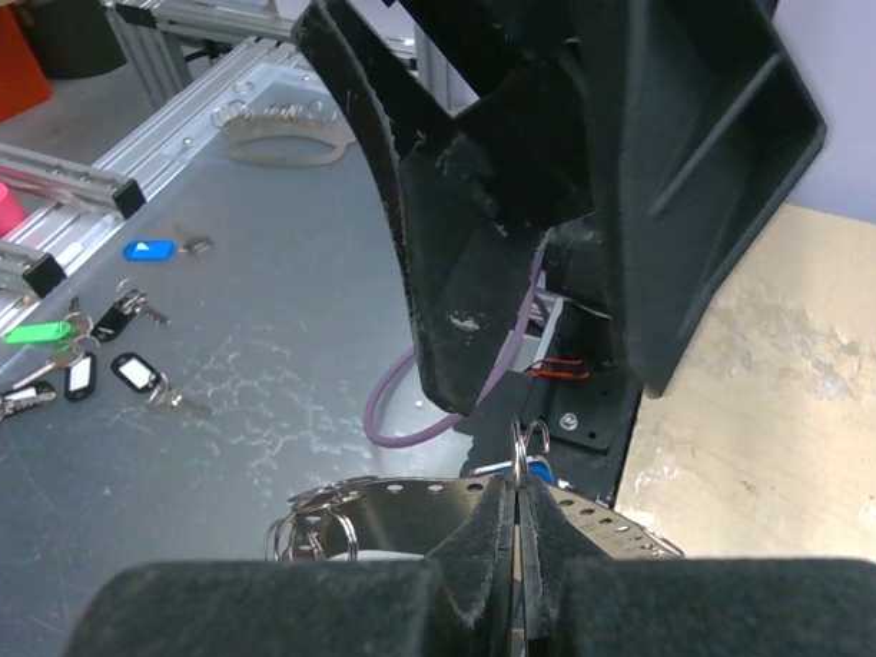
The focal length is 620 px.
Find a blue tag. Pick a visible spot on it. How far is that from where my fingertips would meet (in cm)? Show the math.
Where the fingertips would meet: pixel (516, 504), depth ≈ 14.6 cm
Blue tag: pixel (155, 249), depth ≈ 56.7 cm
Ahead = object depth - fingertip depth = 56.7 - 14.6 = 42.1 cm
Right of the fingertips ≈ -33.9 cm
Down from the fingertips ≈ -12.9 cm
Distance = sqrt(ahead^2 + right^2 + down^2) = sqrt(42.1^2 + (-33.9)^2 + (-12.9)^2) = 55.6 cm
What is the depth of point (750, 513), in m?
0.45
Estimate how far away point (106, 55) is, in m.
2.17
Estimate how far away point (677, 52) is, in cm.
13.4
